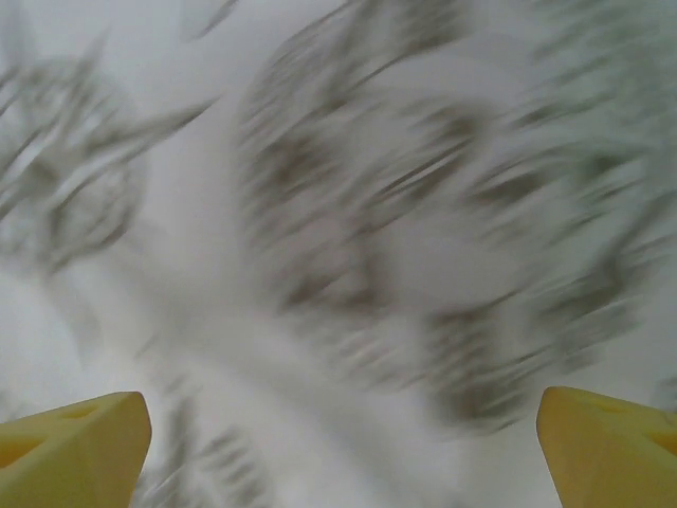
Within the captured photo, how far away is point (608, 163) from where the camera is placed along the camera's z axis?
10.5cm

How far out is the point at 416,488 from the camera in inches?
4.72

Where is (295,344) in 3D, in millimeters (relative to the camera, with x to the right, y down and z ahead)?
(-13, 27, 125)

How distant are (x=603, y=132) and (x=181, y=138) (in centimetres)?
12.0

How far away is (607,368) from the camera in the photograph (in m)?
0.11

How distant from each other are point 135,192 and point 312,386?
8.3 cm

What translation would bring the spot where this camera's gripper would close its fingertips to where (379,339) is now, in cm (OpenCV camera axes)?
(1.0, -1.1, 2.7)

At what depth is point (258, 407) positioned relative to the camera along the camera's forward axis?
129 millimetres

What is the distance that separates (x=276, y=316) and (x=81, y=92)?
100 mm

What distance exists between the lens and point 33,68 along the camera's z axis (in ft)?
0.46

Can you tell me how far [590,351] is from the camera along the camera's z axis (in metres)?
0.11

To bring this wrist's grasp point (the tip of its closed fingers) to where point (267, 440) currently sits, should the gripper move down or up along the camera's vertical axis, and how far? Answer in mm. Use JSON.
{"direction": "down", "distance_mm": 23}

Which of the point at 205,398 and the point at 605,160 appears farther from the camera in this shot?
the point at 205,398

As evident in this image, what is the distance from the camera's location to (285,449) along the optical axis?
5.02 inches

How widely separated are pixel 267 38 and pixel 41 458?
0.12 metres

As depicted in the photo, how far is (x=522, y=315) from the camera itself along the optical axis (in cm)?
11.1

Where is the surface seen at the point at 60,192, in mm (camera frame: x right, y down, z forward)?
(-95, -21, 140)

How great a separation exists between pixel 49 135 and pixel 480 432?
0.17 m

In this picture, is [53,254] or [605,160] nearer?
[605,160]

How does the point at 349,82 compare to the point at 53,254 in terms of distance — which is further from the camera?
the point at 53,254

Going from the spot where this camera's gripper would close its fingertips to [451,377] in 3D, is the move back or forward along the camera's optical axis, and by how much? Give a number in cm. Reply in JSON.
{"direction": "forward", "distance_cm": 2.3}

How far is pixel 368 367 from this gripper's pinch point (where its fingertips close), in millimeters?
29

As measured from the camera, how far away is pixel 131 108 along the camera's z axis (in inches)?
5.24

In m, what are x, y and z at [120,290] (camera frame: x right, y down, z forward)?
(-0.072, 0.012, 0.135)

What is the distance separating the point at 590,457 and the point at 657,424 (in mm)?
13
